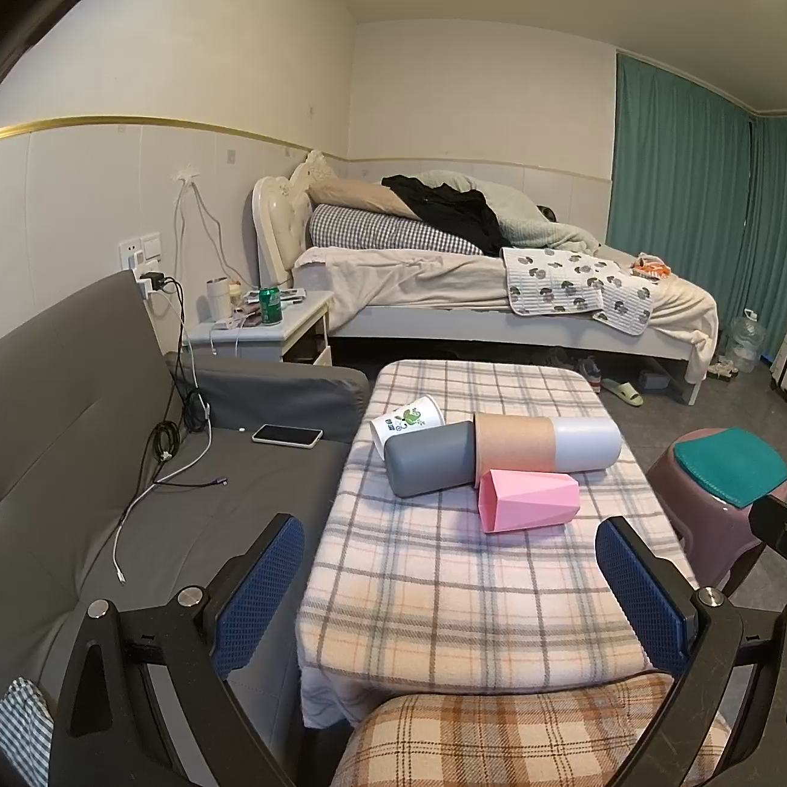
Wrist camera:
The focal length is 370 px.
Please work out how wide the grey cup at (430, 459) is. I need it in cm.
Probably around 9.8 cm.

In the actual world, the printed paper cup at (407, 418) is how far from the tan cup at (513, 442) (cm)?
roughly 13.3 cm

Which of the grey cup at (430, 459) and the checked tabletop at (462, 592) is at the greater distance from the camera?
That's the grey cup.

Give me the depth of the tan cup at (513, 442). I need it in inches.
About 15.5 in from the camera.

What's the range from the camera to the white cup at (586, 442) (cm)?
I'd estimate 42.8 cm.

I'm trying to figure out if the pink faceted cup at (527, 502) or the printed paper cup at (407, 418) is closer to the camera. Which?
That's the pink faceted cup.

